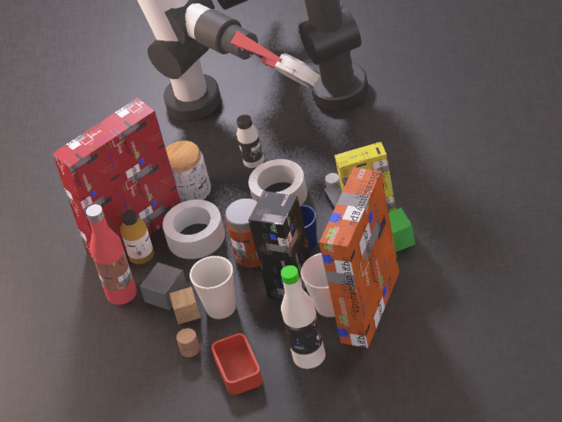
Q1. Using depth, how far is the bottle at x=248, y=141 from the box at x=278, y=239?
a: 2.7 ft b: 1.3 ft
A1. b

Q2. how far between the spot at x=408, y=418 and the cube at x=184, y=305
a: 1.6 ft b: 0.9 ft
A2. a

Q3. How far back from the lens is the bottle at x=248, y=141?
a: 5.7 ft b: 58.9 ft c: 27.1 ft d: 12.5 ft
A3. d

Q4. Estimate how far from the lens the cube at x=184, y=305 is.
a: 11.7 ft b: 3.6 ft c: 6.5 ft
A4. a

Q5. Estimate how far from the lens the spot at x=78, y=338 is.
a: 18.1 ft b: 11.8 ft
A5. b

